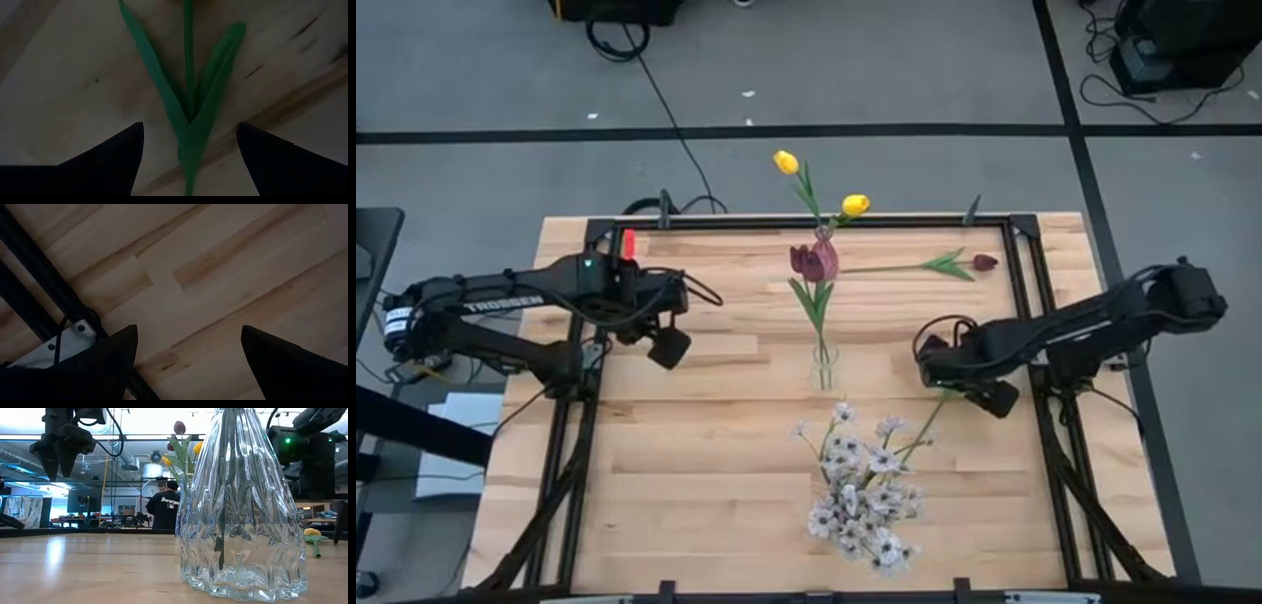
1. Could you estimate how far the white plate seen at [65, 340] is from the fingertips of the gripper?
21.7 cm
